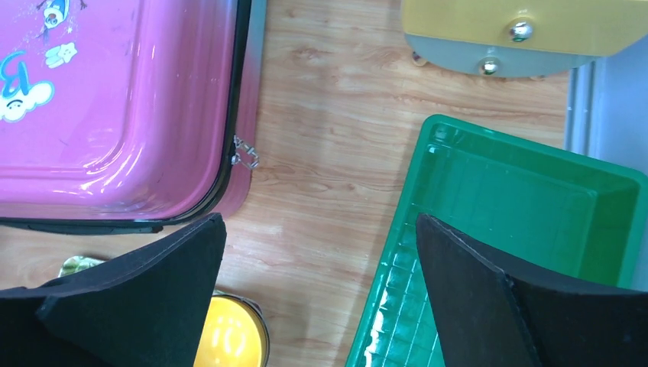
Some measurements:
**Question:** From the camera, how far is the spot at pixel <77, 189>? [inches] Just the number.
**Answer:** 9.2

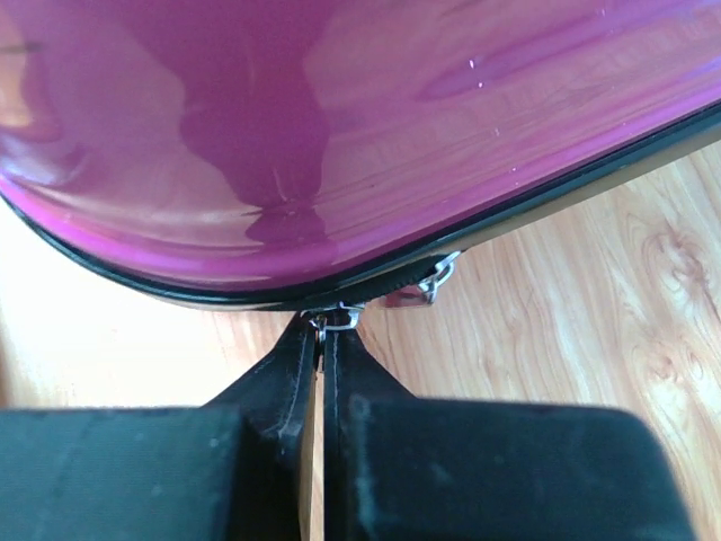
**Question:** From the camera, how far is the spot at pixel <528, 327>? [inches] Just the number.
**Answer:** 10.0

